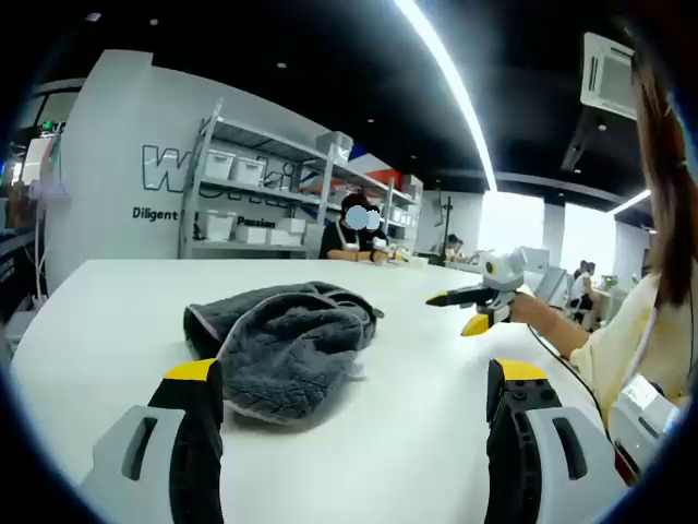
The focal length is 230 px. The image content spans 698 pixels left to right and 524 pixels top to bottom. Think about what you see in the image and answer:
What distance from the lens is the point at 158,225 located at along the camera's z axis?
1.75 meters

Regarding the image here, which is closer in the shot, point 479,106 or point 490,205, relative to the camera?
point 479,106

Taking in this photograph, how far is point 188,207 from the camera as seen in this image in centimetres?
191.8

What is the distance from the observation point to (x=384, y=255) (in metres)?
1.56

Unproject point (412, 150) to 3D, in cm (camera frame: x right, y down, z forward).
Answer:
(124.4, -232.2, 431.2)

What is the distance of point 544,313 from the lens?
0.30m

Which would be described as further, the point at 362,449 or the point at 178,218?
the point at 178,218

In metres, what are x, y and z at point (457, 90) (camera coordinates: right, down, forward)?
(1.101, -1.808, 1.752)

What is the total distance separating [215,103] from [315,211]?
216.7 cm

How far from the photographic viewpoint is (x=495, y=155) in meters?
3.75

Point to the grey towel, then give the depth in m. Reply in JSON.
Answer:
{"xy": [286, 347], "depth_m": 0.217}

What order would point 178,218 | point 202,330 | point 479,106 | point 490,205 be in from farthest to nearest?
point 490,205, point 479,106, point 178,218, point 202,330

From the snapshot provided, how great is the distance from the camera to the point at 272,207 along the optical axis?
113.51 inches

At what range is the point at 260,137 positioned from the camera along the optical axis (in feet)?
6.61

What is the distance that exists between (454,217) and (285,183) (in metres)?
5.10

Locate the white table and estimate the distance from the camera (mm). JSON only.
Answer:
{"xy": [436, 437], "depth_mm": 160}

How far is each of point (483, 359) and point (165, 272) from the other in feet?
2.69

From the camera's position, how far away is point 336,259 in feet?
5.07

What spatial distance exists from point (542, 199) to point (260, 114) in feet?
22.52
